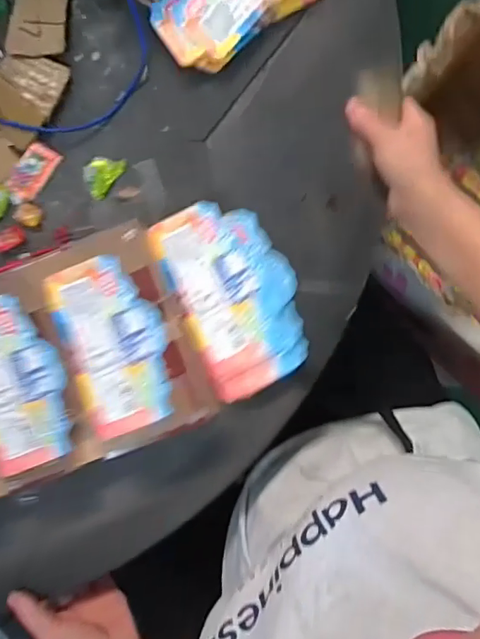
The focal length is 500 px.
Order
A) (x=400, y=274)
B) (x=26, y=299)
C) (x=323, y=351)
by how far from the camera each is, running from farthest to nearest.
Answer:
(x=400, y=274) > (x=323, y=351) > (x=26, y=299)

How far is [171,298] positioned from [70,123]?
8.03 inches

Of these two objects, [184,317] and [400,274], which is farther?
[400,274]

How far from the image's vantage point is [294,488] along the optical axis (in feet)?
1.646

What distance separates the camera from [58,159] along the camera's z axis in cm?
48.6

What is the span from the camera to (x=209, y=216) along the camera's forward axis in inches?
17.64

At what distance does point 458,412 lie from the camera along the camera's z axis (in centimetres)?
56.6

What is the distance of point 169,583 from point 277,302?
45.2 centimetres

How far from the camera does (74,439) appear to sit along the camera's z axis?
1.398ft

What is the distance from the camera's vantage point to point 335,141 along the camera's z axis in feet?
1.543

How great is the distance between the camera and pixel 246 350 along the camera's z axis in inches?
17.39

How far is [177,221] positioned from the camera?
0.444 m

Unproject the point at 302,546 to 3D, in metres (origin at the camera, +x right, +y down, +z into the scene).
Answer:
(0.039, 0.141, 0.312)

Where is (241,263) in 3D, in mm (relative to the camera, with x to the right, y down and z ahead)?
(2, -50, 444)

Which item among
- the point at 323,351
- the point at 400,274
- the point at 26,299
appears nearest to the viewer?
the point at 26,299

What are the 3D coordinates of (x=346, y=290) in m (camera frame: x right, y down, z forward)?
(0.098, -0.027, 0.461)

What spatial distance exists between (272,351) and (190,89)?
0.264 metres

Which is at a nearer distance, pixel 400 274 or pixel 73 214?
pixel 73 214

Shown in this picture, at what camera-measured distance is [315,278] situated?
46.1 cm

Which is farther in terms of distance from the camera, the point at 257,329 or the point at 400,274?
the point at 400,274

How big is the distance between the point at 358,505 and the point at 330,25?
0.435 meters

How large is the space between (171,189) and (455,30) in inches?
16.00

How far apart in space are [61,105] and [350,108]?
274mm
